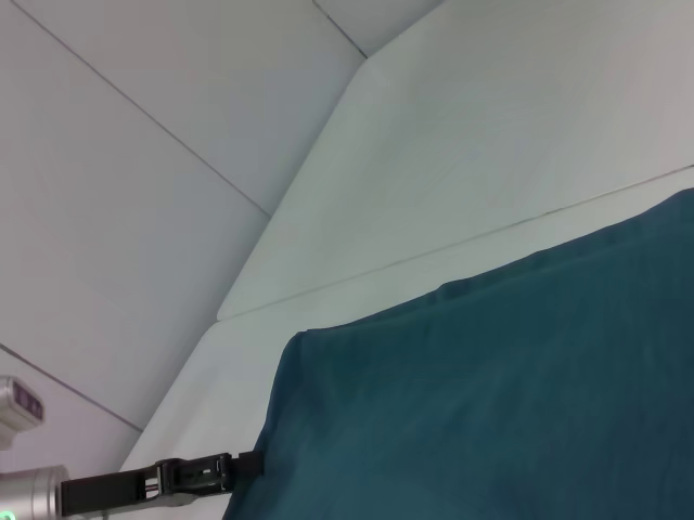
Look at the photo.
* **distance from camera to the surface at column 665, row 76:** 485 mm
* **the surface at column 621, row 160 ↔ the surface at column 441, row 491 distance:** 256 mm
* **the surface at column 493, row 36 range from camera:** 802 mm
